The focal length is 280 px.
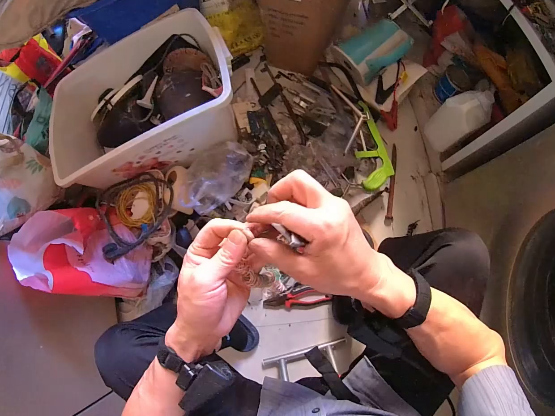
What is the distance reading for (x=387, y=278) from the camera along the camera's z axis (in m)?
0.256

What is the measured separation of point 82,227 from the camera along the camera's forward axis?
1.471 ft

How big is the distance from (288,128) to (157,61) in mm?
471

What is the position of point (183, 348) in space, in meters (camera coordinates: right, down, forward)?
(-0.098, 0.149, 0.253)

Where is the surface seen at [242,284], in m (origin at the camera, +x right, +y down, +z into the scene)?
(-0.037, 0.082, 0.288)

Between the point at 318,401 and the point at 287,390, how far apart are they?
101 mm

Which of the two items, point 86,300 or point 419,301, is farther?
point 86,300

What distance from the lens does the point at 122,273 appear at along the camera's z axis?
557 mm

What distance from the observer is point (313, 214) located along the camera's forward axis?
0.235 metres

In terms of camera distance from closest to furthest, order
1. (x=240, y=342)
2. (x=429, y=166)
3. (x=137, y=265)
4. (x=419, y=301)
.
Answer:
1. (x=419, y=301)
2. (x=137, y=265)
3. (x=240, y=342)
4. (x=429, y=166)

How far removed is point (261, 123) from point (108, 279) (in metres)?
0.638

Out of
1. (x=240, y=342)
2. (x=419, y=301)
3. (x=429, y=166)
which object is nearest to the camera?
(x=419, y=301)

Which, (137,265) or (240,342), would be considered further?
(240,342)

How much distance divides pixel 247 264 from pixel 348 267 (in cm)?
10.5

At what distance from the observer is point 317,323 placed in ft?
2.491

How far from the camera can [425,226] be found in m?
0.765

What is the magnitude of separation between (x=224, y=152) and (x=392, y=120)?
0.541 meters

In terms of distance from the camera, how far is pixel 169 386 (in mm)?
239

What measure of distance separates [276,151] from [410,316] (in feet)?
2.045

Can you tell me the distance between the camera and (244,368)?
0.727 meters

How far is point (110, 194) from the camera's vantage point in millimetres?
712

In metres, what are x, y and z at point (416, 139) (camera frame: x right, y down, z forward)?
(0.473, -0.235, 0.831)
